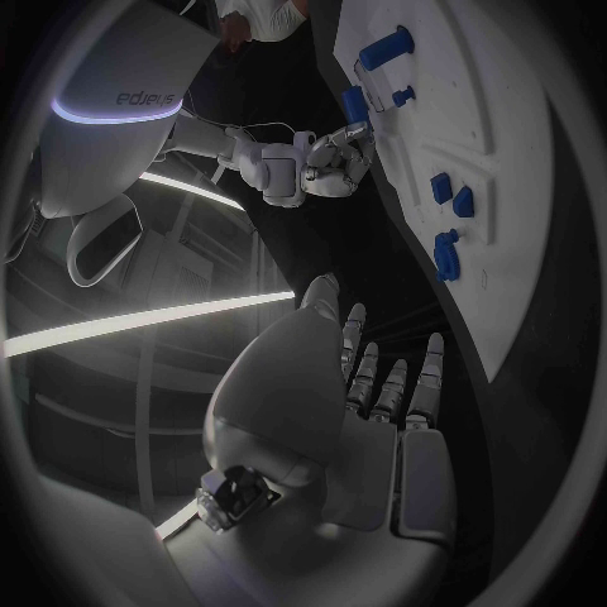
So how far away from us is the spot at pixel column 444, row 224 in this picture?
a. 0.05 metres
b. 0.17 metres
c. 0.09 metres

b

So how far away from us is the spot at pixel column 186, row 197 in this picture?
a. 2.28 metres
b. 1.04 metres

a

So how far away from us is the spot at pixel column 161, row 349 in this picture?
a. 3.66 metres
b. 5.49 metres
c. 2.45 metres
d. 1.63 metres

d

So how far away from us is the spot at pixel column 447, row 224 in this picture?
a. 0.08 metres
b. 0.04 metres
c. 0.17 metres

c

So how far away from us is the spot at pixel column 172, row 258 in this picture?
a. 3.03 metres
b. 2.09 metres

b

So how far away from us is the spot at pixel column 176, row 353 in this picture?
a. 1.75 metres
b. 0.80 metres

a

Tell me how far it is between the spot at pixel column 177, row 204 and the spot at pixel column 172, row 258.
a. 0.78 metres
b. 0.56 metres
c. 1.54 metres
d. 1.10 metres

a

